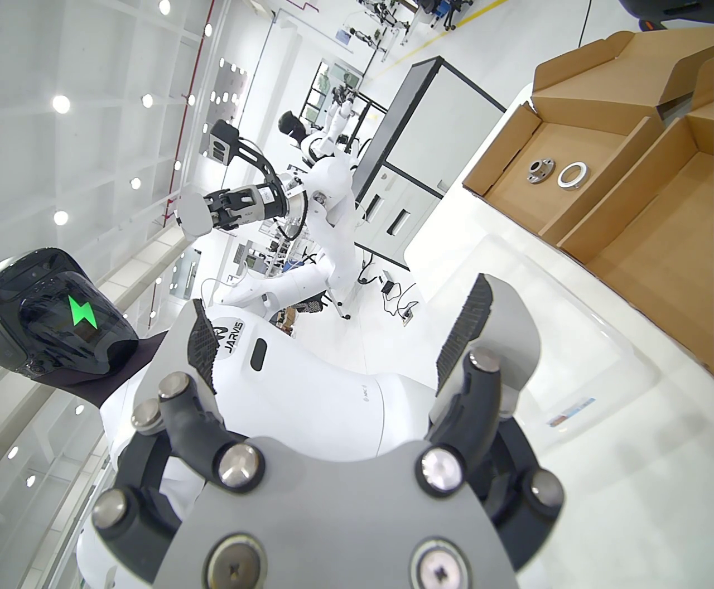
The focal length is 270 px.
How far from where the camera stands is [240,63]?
14.278ft

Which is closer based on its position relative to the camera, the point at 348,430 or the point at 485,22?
the point at 348,430

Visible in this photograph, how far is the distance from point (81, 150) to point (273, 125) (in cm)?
282.6

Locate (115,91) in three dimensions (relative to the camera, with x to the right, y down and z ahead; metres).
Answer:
(-2.738, -2.367, 3.082)

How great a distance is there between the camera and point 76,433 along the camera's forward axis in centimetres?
398.9

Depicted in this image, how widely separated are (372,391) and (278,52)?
220.37 inches

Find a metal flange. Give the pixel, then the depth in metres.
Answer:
(539,169), 0.519 metres

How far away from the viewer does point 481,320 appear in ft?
0.27

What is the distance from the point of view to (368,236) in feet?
3.70

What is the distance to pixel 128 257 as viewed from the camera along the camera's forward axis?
4396 millimetres

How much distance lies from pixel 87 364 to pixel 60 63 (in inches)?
150.24

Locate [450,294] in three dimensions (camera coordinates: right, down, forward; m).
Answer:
(0.266, 0.021, 0.655)

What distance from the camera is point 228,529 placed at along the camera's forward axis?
0.05 m

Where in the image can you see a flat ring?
[574,176]

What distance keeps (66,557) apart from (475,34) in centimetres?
846.0

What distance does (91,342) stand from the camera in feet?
1.32

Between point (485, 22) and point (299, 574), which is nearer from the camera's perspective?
point (299, 574)

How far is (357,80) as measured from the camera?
4.34 metres

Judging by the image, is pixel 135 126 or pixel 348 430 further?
pixel 135 126
